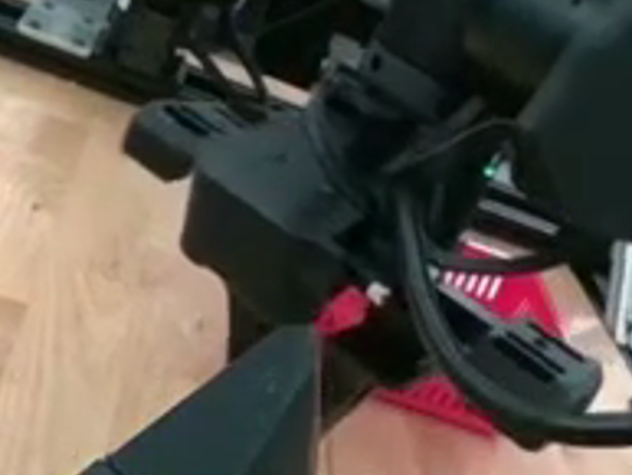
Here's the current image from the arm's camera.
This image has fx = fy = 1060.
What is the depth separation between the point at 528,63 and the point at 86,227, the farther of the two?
approx. 30 centimeters

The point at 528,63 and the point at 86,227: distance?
approx. 35 centimeters

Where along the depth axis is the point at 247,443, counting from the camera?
approx. 8 centimeters

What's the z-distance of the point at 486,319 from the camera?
approx. 32 centimeters

